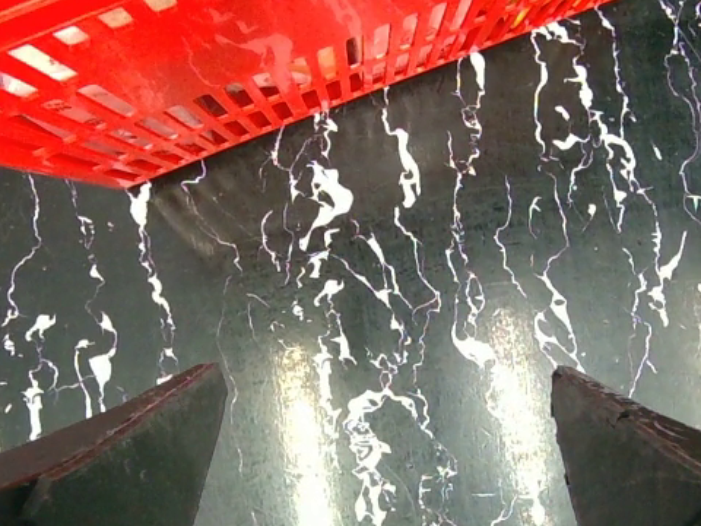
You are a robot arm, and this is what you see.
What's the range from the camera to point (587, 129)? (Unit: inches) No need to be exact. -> 15 inches.
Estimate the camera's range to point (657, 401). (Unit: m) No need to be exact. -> 0.36 meters.
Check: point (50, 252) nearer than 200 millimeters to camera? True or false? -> False.
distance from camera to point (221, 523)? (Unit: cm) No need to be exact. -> 37 centimeters.
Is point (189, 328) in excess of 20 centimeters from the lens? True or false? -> True.
